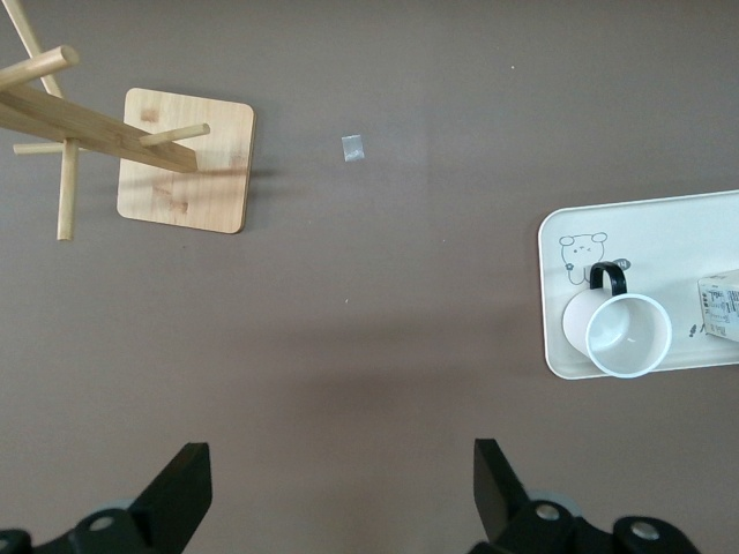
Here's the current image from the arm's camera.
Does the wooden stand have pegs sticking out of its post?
Yes, several pegs stick out of the post.
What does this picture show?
A brownish-grey surface holds a wooden peg stand and a pale tray with a mug and a small box on it, with black gripper parts at the bottom edge.
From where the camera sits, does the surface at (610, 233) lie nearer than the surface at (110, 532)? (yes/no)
no
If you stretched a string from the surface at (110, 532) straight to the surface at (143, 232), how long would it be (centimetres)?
~54.0 cm
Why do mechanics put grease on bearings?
Grease reduces friction and wear between the moving parts.
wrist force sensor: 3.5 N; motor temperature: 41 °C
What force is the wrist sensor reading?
3.5 N
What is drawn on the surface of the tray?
a cartoon animal outline
